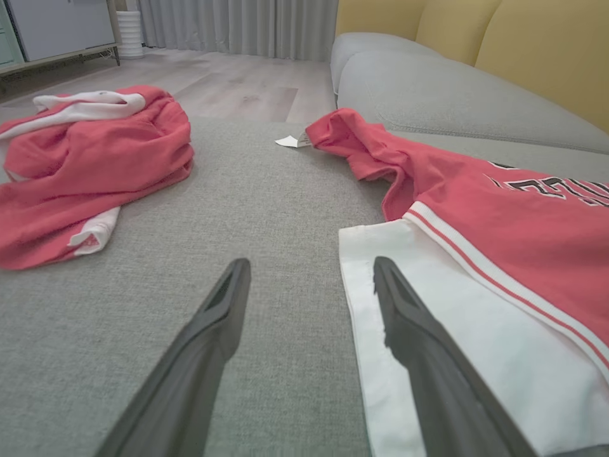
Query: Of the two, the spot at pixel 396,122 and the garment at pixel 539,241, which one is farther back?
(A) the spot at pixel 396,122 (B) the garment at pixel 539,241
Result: (A)
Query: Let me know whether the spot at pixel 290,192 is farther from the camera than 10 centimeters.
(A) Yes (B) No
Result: (A)
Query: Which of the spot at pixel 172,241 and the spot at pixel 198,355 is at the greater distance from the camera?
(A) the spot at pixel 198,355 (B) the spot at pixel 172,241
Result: (B)
